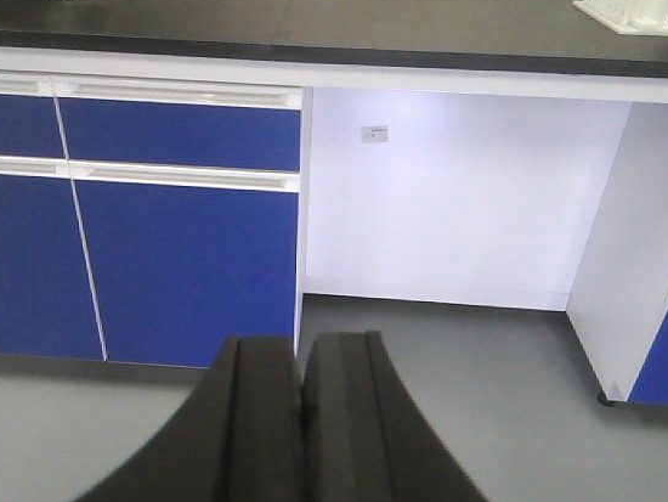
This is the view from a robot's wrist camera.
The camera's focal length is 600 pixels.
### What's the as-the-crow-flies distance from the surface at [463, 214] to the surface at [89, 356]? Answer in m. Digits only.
0.866

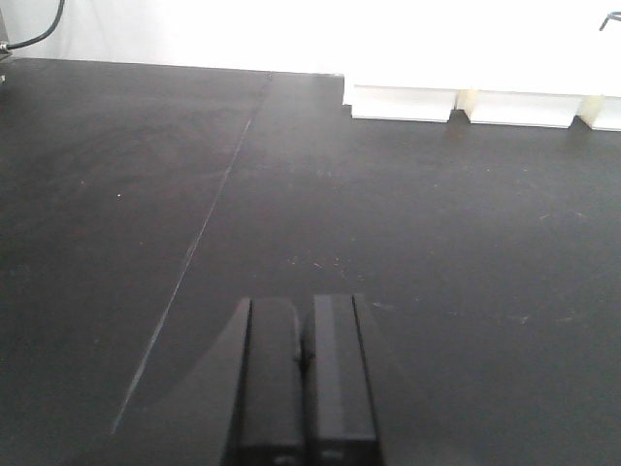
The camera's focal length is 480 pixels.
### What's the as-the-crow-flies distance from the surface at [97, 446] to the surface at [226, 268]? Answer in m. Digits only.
0.153

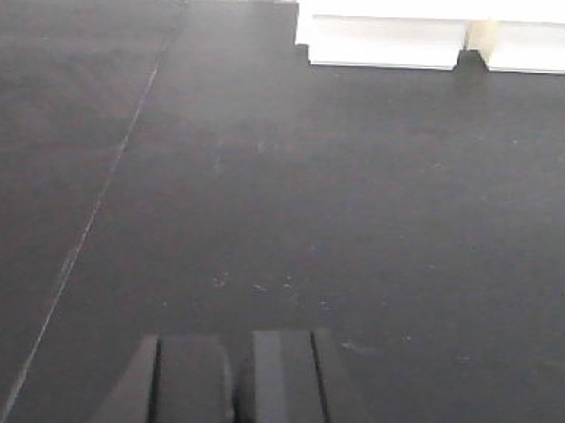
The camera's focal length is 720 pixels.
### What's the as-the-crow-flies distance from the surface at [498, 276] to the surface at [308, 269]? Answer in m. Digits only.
0.101

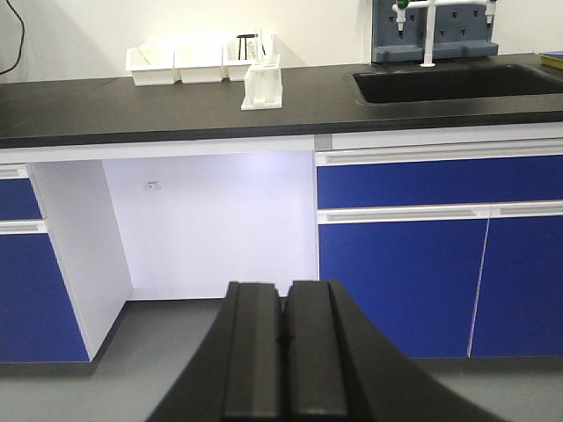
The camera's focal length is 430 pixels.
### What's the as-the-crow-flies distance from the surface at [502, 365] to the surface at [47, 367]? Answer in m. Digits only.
1.339

